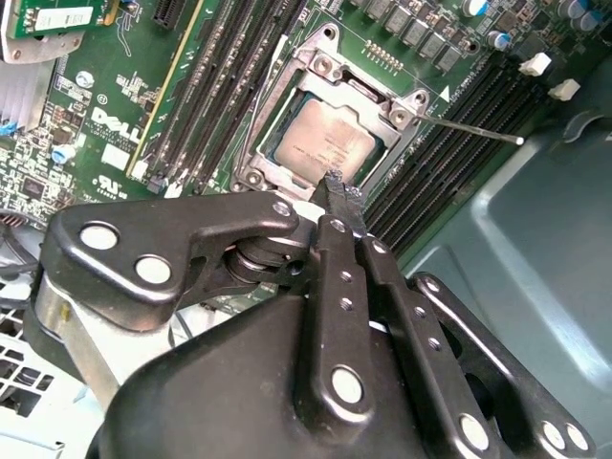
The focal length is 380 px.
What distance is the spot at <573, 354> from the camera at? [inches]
5.3
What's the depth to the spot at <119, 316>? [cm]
6.6
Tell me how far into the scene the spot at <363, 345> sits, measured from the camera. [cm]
7.2
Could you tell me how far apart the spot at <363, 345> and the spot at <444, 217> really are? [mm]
175
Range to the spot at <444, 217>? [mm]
228
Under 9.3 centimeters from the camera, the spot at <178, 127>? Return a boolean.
false
